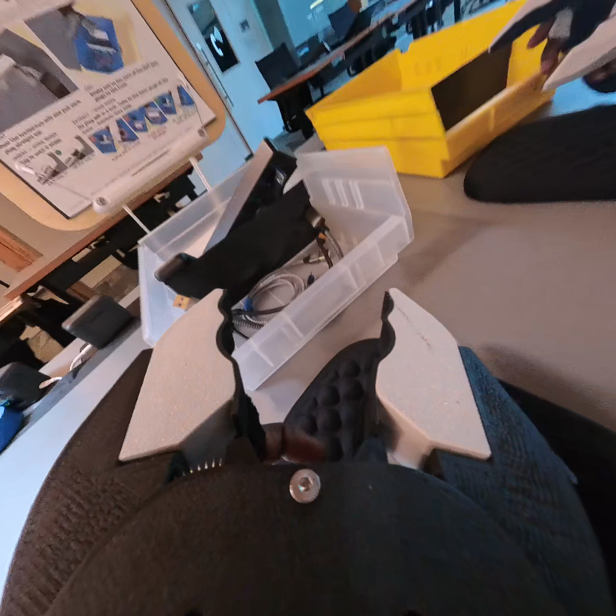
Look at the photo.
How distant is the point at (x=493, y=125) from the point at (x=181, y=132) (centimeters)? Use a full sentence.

The point at (x=493, y=125) lies at a distance from the point at (x=181, y=132) of about 44.2 centimeters.

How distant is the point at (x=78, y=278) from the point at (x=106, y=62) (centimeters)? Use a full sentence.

The point at (x=78, y=278) lies at a distance from the point at (x=106, y=62) of about 136.3 centimeters.

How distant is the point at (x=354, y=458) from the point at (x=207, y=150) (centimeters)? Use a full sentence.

The point at (x=354, y=458) lies at a distance from the point at (x=207, y=150) of about 525.6 centimeters.

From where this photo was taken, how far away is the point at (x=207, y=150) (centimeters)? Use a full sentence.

The estimated depth of the point at (x=207, y=150) from the camera is 431.1 centimeters.

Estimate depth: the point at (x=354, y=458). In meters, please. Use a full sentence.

The range from the camera to the point at (x=354, y=458) is 0.139 meters.

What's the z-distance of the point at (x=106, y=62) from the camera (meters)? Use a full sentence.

The camera is separated from the point at (x=106, y=62) by 0.365 meters.

